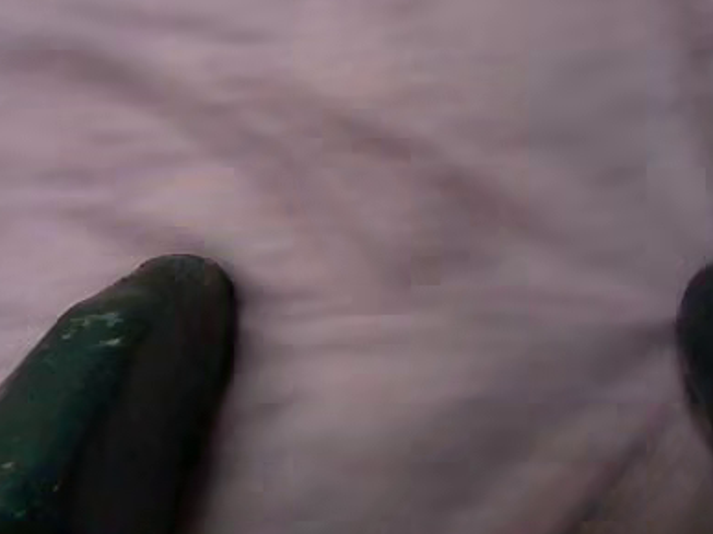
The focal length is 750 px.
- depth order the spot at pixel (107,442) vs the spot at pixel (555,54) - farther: the spot at pixel (555,54)
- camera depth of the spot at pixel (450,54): 10.3 cm
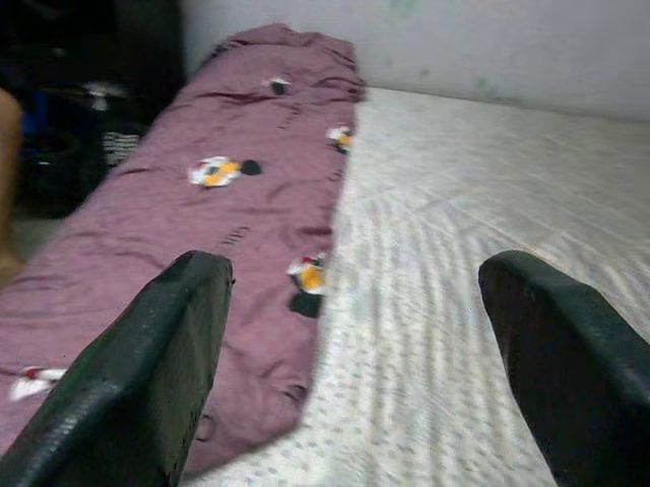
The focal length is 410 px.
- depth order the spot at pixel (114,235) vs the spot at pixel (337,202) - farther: the spot at pixel (337,202)
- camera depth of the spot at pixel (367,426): 45.3 cm
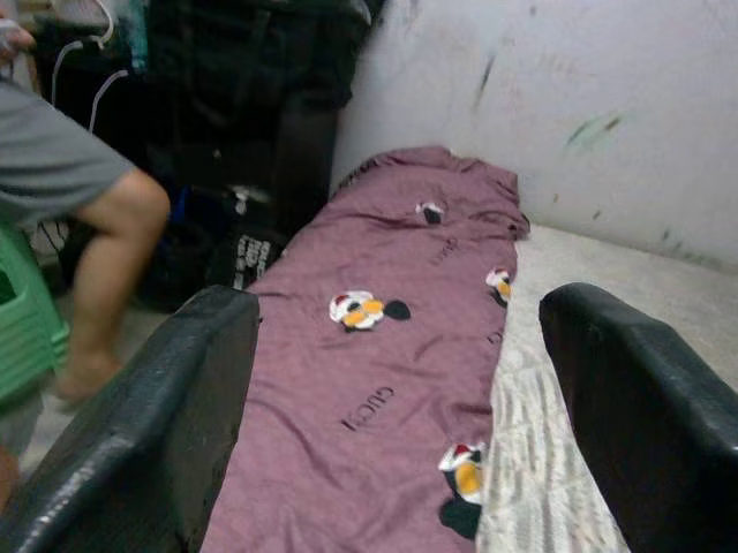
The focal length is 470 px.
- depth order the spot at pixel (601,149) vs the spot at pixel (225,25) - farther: the spot at pixel (601,149)
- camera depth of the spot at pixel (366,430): 58.1 cm
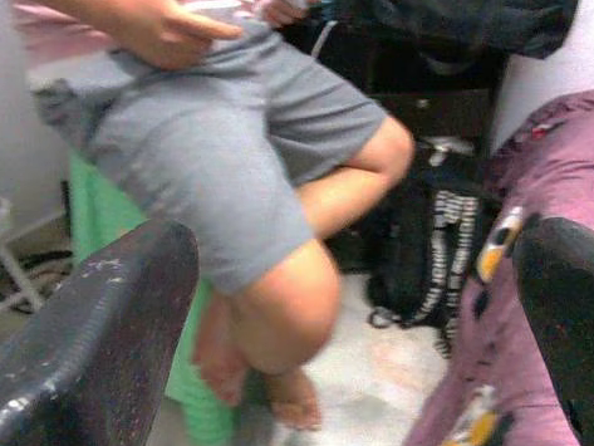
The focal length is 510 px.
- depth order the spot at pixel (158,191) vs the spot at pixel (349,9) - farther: the spot at pixel (349,9)
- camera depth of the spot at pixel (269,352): 61.7 cm
